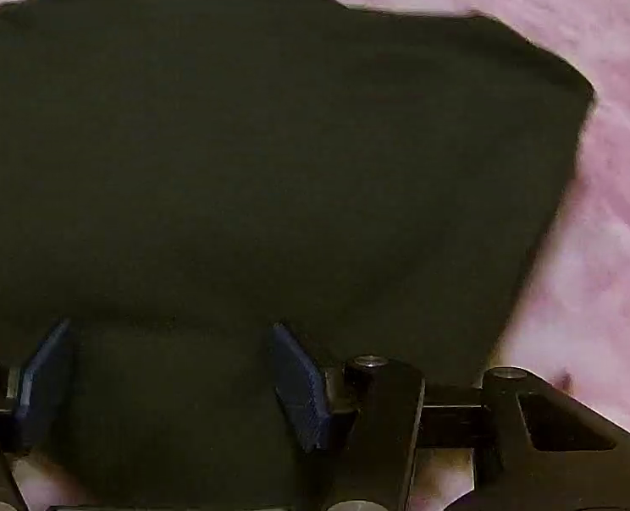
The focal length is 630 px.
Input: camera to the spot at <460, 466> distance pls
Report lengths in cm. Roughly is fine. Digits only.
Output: 16
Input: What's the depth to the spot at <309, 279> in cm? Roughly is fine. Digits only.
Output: 16
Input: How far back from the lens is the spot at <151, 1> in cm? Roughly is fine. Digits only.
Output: 25
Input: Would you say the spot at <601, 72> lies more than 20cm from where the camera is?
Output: Yes.
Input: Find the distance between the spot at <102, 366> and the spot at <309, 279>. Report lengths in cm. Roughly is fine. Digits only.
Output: 6
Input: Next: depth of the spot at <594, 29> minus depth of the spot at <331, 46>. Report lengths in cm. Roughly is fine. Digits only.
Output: 18
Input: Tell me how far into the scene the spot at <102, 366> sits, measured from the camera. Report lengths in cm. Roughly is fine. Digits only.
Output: 14
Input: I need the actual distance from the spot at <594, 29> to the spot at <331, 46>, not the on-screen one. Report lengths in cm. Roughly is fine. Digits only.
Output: 28
